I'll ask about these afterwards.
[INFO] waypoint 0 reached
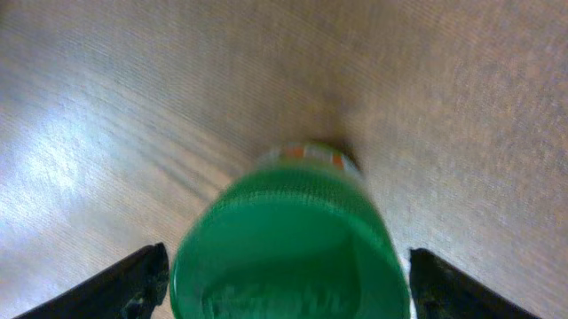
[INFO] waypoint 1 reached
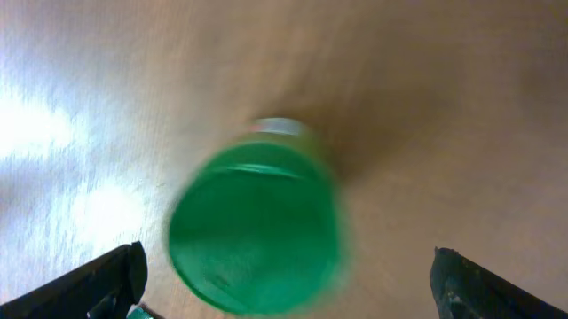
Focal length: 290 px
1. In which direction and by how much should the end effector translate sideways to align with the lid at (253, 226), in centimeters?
1.0 cm left or so.
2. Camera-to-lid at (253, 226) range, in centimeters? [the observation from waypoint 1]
Approximately 9.9 cm.
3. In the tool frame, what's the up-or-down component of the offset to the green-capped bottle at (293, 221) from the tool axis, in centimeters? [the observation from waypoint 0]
You need 2.6 cm up.
